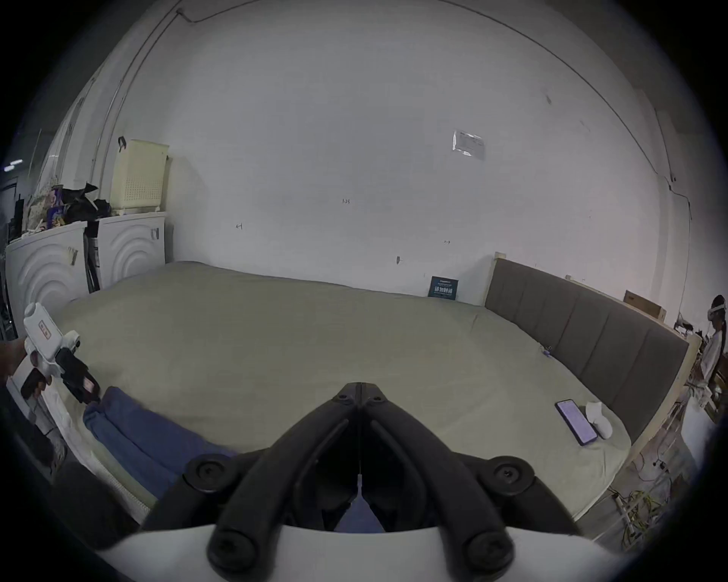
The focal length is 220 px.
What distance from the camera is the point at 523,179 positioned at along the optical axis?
103.0cm

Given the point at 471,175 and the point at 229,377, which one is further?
the point at 471,175

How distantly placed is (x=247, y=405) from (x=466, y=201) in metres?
1.336

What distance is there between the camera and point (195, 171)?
1.011 meters

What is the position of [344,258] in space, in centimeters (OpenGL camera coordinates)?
(-11.1, 18.2, -119.4)

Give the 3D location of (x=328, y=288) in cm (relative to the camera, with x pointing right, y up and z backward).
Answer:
(-18.3, 1.3, -108.9)

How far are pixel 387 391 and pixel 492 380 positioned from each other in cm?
30.0

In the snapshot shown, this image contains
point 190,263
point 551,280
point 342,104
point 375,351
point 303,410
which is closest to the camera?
point 303,410

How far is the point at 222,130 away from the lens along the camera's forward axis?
3.065 feet

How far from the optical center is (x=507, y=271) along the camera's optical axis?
982 millimetres

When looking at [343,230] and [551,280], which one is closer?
[551,280]

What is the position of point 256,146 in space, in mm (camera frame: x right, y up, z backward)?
(-639, 865, -989)

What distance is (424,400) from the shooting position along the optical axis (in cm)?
41.7

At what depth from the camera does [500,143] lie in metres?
0.969

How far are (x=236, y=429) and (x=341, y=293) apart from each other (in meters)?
0.816

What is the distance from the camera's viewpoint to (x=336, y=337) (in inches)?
24.63

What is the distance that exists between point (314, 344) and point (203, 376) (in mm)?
301

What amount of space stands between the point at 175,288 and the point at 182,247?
2.333 feet

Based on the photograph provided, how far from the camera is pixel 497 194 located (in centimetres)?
107.2

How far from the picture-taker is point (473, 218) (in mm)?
1123

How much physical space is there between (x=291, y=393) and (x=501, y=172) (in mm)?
1516

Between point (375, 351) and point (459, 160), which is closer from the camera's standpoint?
point (375, 351)

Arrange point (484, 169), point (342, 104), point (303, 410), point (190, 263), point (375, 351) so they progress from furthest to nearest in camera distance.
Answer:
point (190, 263) → point (484, 169) → point (342, 104) → point (375, 351) → point (303, 410)
